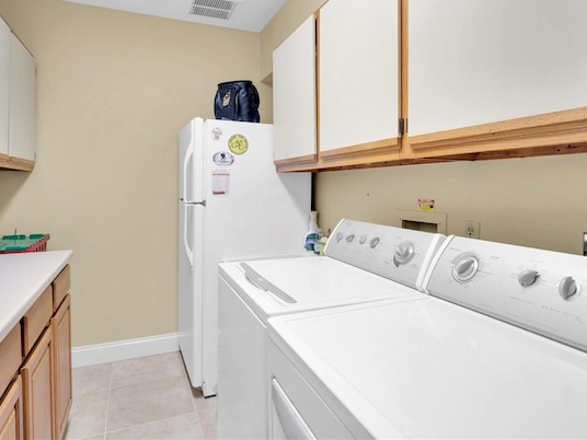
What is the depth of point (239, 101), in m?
2.469
